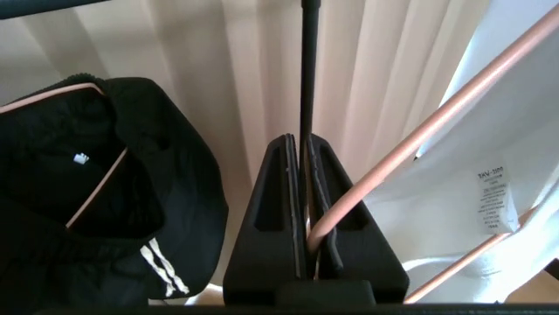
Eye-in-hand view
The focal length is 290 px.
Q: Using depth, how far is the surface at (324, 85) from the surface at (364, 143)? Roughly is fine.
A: 42 cm
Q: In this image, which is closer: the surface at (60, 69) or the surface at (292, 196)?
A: the surface at (292, 196)
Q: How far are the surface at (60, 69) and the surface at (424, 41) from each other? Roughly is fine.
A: 97 cm
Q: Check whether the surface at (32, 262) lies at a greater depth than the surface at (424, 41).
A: no
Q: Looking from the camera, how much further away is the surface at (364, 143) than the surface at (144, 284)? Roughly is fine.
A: 74 cm
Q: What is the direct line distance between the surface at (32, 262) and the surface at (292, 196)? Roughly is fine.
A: 29 cm
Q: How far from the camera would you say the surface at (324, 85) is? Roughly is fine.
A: 79 cm
